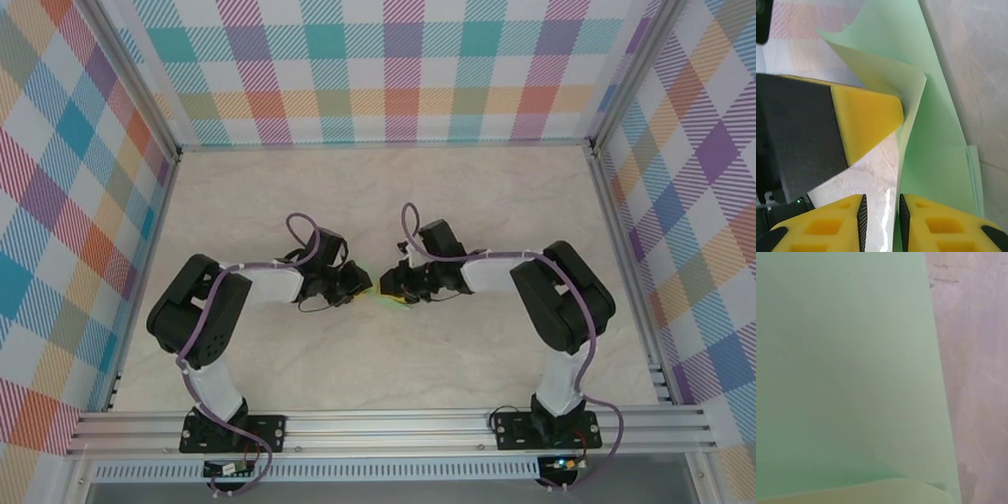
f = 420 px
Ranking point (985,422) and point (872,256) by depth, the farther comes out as point (985,422).
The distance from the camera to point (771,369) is 65 mm.
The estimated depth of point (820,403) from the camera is 73 mm.
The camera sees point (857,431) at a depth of 80 mm.
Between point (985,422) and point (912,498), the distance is 30 mm.
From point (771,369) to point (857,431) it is 22 mm.
